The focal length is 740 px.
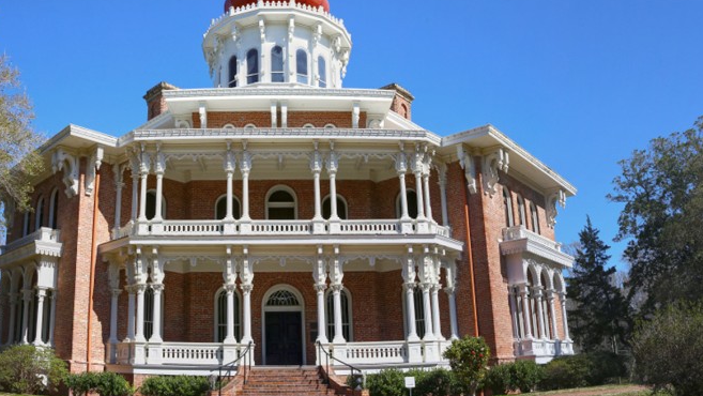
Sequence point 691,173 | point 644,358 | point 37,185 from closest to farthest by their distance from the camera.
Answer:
point 644,358 → point 37,185 → point 691,173

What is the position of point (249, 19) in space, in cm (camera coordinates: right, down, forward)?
(-442, -774, 3151)

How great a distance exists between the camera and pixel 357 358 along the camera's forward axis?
78.7 feet

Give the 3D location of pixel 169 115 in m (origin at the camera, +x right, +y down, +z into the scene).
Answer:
(-7.11, -3.24, 28.30)

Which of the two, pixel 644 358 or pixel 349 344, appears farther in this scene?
pixel 349 344

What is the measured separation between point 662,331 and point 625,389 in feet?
24.4

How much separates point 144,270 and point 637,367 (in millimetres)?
15515

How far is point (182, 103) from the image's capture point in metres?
27.4

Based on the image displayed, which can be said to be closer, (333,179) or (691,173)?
(333,179)

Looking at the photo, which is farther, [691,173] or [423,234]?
[691,173]

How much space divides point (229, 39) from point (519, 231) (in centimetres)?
1497

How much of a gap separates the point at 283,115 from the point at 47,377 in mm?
12098

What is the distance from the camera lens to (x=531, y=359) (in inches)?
1052

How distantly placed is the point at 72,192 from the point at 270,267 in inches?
293

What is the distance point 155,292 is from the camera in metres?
24.2

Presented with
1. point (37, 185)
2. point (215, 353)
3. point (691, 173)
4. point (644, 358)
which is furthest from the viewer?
point (691, 173)

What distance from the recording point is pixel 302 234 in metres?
24.7

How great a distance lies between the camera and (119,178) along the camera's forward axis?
26.4 meters

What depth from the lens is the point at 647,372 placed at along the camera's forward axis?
1499cm

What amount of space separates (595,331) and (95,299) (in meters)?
30.9

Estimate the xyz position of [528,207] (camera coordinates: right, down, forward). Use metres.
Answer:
(7.67, 0.38, 32.62)

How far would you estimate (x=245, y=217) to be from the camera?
2476 cm

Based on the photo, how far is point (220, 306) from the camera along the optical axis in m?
26.7
